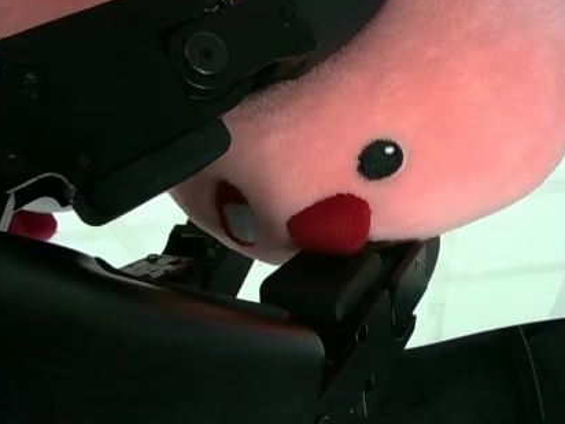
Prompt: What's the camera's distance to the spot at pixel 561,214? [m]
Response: 0.286 m.

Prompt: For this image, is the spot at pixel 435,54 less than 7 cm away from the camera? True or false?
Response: False.

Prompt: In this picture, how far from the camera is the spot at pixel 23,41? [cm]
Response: 7.0 cm.

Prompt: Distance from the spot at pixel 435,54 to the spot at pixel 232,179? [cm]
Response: 4.9 cm.

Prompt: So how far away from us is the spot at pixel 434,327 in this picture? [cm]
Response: 40.7 cm.

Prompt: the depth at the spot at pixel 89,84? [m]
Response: 0.076 m.

